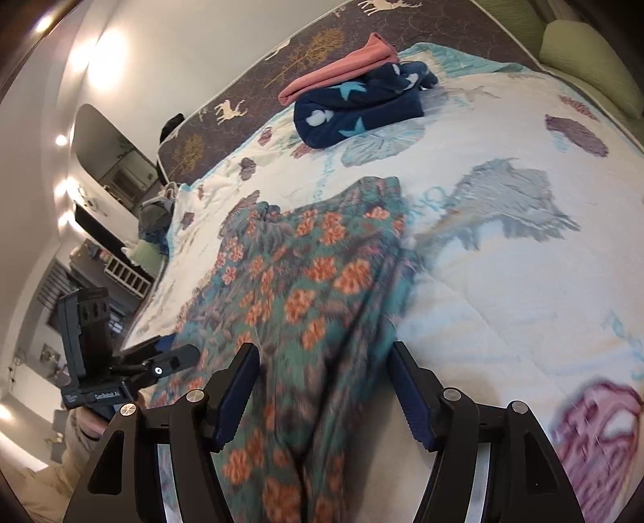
**checking depth order, point (398,217) or point (481,462) nearer the camera?**
Point (481,462).

**between point (451,402) and point (505,310) which is further from camera**
Point (505,310) sits farther back.

**Of point (399,151) and point (376,135), which has the smaller depth?**
Point (399,151), I think.

**Between point (505,310) and point (417,416), how far is it?**
Looks like 68 millimetres.

**the depth at point (417,416)?**
Somewhere near 72 millimetres.

**Give the 3D distance separating point (399,151) and point (376,135).**
It's about 72 millimetres.

**What's the distance between point (398,217) and point (451,402)?**
Roughly 118 millimetres.

